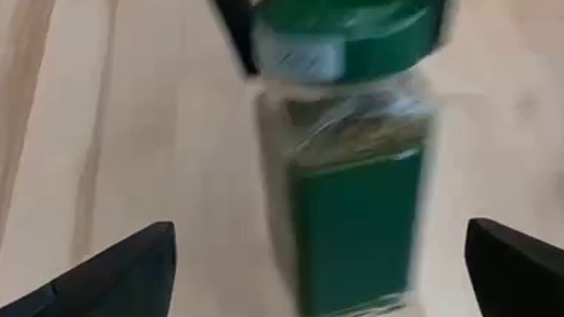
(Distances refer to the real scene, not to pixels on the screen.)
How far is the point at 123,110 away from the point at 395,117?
0.24 metres

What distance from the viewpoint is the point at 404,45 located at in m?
0.11

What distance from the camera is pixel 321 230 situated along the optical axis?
129 millimetres

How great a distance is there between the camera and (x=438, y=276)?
28.2 centimetres

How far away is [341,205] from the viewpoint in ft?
0.41

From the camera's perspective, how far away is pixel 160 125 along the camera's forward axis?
0.31 meters

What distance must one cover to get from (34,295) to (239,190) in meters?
0.23

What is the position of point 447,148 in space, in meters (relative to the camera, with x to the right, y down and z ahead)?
(0.113, -0.007, 0.327)

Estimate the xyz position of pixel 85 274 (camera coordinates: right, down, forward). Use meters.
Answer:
(-0.031, 0.018, 0.075)

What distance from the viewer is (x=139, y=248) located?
8.6cm

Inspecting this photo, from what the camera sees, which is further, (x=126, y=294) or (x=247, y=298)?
(x=247, y=298)

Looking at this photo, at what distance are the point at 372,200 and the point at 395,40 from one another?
0.04 meters

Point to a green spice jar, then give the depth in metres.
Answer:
[345, 154], 0.118 metres

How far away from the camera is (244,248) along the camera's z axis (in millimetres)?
277

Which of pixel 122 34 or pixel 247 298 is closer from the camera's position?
pixel 247 298

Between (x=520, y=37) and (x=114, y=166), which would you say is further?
(x=520, y=37)

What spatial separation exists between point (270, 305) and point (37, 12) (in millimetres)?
271

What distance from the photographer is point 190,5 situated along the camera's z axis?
369 mm
